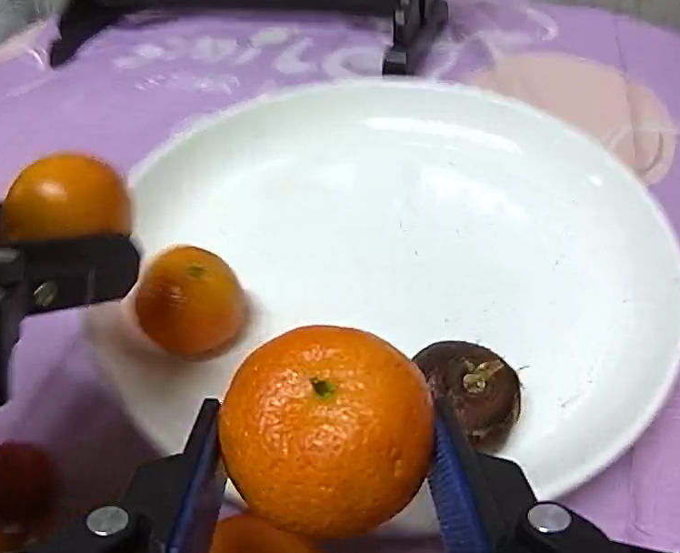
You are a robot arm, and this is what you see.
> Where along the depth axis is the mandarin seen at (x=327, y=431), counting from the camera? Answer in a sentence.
From where the picture was taken, the mandarin seen at (x=327, y=431) is about 0.097 meters away.
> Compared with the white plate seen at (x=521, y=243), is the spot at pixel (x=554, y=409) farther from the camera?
No
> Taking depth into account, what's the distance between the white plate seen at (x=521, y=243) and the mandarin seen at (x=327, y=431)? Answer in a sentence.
The distance of the white plate seen at (x=521, y=243) from the mandarin seen at (x=327, y=431) is about 0.186 meters.
